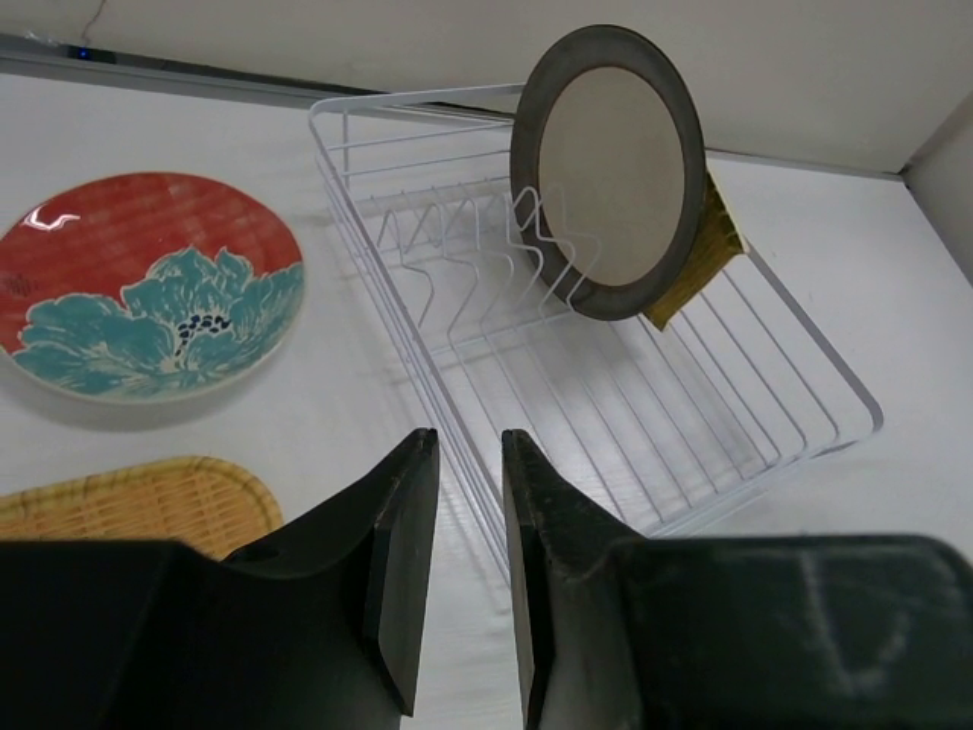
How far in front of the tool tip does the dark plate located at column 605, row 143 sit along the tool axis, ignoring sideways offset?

33.0 cm.

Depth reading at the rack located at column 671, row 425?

52.1 cm.

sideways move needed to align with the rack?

16.5 cm to the right.

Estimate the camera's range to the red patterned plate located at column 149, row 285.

45.1 cm.

